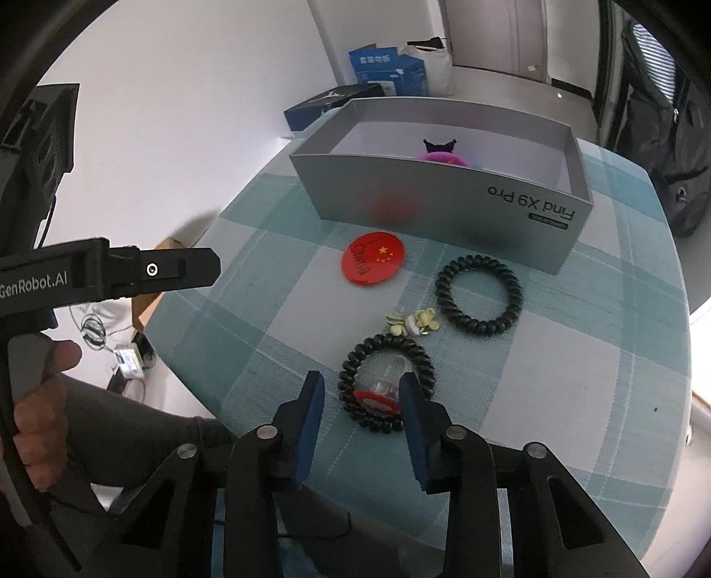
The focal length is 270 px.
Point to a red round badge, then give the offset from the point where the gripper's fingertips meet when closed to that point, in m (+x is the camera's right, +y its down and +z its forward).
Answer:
(374, 262), offset (0.006, -0.065, 0.041)

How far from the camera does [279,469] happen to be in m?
0.064

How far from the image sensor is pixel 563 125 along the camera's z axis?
122 mm

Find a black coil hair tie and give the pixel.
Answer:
(478, 295)

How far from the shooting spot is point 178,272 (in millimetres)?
99

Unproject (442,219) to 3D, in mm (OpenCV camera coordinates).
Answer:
(48, -53, 154)

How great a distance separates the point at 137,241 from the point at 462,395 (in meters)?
0.982

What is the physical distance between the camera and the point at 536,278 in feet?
0.477

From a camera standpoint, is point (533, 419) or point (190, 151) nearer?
point (533, 419)

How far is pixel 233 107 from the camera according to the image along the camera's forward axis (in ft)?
2.298

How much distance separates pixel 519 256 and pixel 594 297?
0.059 meters

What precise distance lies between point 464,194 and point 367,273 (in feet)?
0.245

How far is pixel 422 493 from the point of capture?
10.9 cm

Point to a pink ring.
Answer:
(440,158)

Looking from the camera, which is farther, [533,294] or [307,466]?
[533,294]

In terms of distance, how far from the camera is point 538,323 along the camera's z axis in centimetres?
13.3

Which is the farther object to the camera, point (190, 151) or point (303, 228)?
point (190, 151)

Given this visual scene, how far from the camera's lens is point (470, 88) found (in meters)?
1.217

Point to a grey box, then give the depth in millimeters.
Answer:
(445, 209), 146 millimeters

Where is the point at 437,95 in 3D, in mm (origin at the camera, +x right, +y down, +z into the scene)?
(419, -1197, 1156)

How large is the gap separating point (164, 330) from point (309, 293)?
0.480 ft
